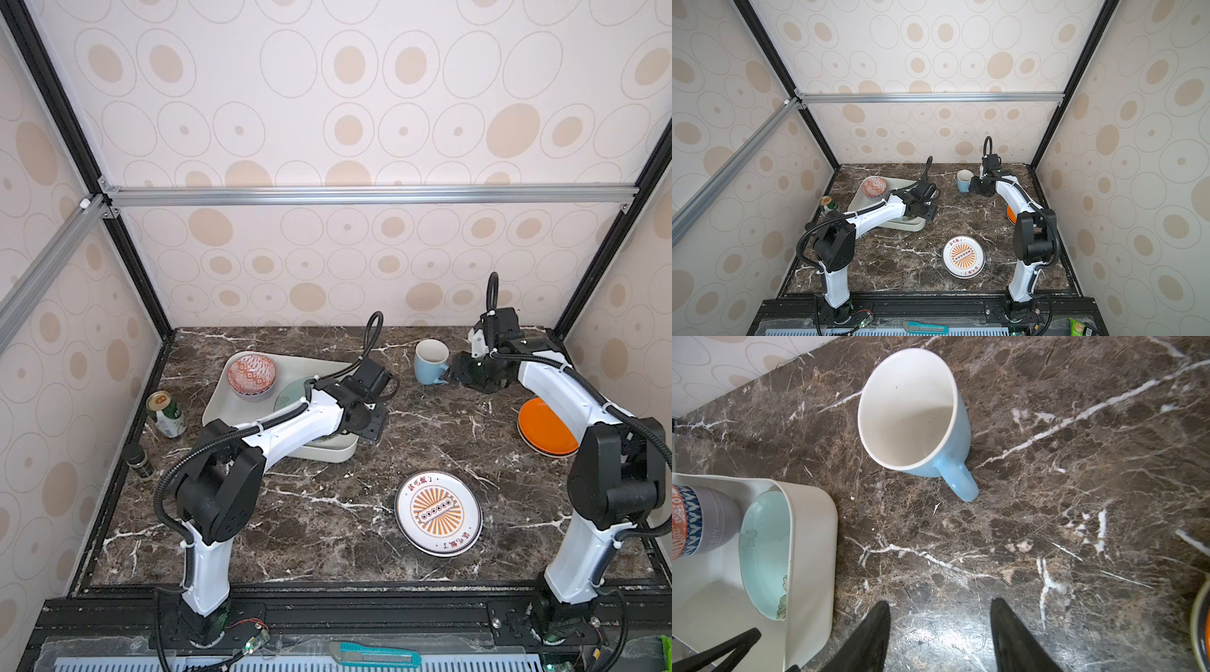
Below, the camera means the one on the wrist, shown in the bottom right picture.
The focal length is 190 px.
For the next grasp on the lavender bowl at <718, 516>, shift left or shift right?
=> Left!
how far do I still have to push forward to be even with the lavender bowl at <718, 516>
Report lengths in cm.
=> Estimated 22.0 centimetres.
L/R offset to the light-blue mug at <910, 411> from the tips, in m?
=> Approximately 0.028 metres to the left.
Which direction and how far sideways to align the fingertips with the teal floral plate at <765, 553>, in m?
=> 0.319 metres to the left or so.
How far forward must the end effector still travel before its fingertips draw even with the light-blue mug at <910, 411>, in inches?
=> 5.8 inches along the approach axis.
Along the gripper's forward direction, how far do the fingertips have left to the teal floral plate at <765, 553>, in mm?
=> Roughly 209 millimetres.
